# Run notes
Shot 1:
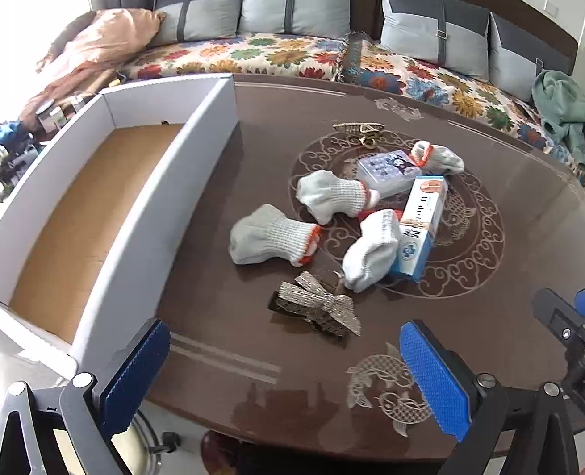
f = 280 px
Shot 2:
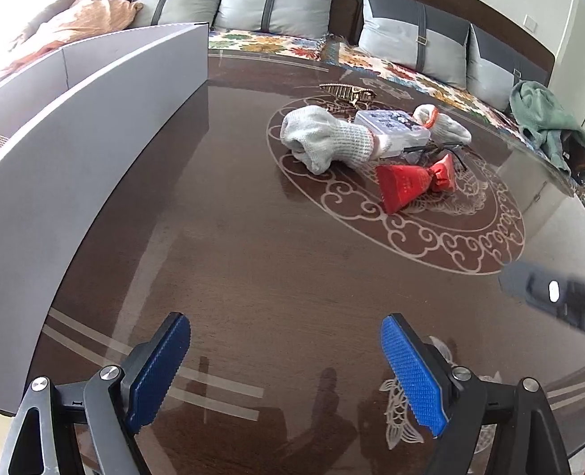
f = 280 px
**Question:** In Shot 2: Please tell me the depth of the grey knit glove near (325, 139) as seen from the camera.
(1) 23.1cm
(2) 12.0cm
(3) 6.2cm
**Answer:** 1

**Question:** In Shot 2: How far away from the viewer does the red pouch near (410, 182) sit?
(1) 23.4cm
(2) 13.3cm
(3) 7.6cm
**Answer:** 1

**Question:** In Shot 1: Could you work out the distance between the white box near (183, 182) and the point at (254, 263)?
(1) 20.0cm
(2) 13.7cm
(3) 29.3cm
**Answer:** 2

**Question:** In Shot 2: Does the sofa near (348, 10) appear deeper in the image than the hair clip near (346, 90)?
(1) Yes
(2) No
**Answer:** 1

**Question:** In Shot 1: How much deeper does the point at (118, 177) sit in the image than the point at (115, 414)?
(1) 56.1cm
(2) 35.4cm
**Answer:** 2

